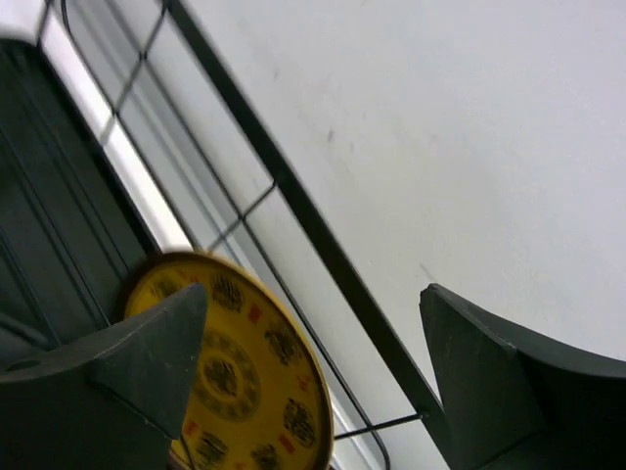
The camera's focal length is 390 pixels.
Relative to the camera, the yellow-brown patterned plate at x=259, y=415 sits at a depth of 20.6 centimetres.
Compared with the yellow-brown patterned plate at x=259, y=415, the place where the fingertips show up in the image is higher.
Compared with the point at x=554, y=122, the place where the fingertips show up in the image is lower.
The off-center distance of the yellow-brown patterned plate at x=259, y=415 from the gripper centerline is 3.0 centimetres to the left.
